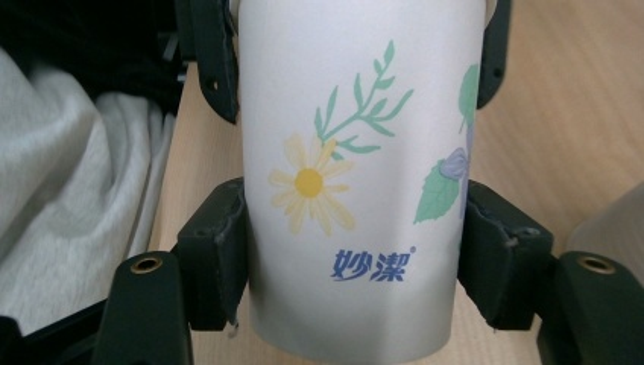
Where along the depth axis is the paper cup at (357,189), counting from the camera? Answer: Close to 6.5 centimeters.
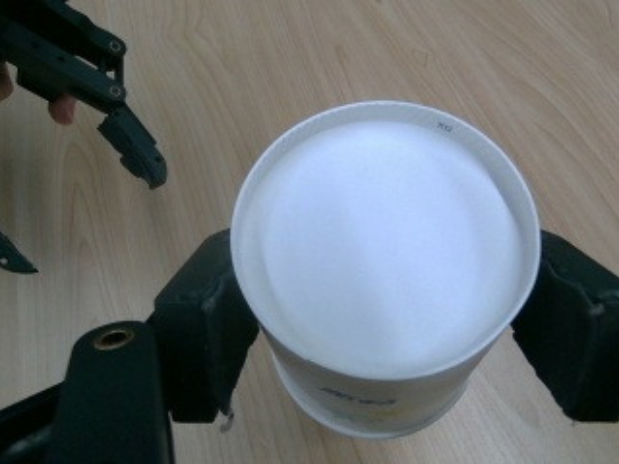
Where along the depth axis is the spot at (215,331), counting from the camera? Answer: Close to 7.1 centimeters.
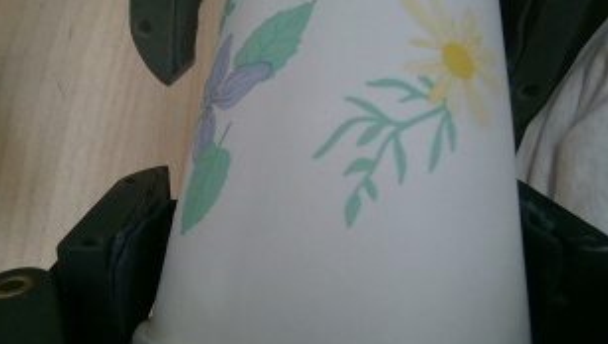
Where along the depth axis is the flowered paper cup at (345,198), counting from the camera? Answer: Close to 4.8 centimeters.
